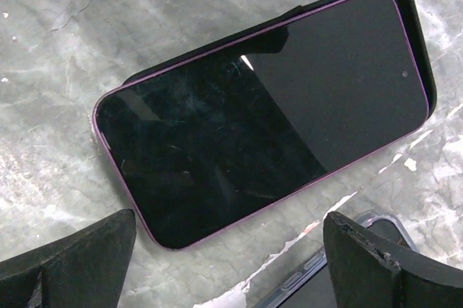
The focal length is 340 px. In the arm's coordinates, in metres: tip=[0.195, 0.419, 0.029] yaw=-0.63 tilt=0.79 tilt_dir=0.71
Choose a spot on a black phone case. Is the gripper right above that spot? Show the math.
Black phone case: at (427, 60)
Spot straight below the gripper: (228, 217)
Gap right in the image ≈ 0.104 m
Gap up in the image ≈ 0.075 m
Image right, in the arm's axes = (cos(yaw), sin(yaw)) = (cos(-0.63), sin(-0.63)) = (0.808, -0.589)
Image up, in the arm's axes = (-sin(yaw), cos(yaw)) = (0.589, 0.808)
Move = gap right · image right + gap up · image up = 0.104 · (0.808, -0.589) + 0.075 · (0.589, 0.808) = (0.128, -0.001) m
Target = tip + move = (0.195, 0.419) + (0.128, -0.001) = (0.323, 0.418) m
Distance to move = √(0.128² + (-0.001)²) = 0.128 m
Lined up (within 0.02 m)? 0.128 ≥ 0.02, so no
